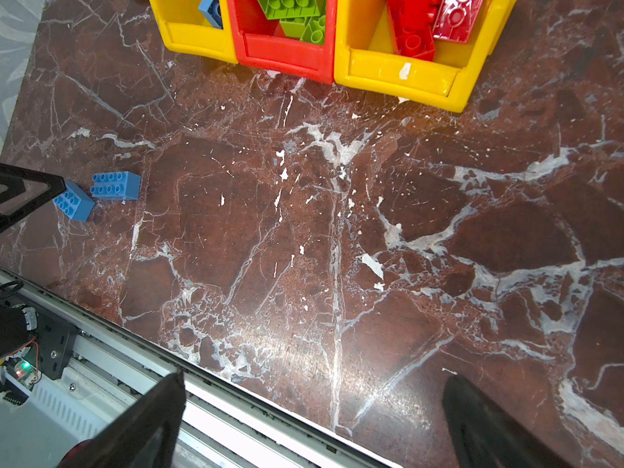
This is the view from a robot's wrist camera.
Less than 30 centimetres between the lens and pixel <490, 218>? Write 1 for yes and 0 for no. 1
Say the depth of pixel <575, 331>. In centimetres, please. 19.9 centimetres.
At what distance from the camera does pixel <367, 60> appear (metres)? 0.234 metres.
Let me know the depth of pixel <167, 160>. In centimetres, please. 35.3 centimetres.
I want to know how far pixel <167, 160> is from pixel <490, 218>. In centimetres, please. 37.7 centimetres.
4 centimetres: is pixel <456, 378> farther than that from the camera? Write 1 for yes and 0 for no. 1
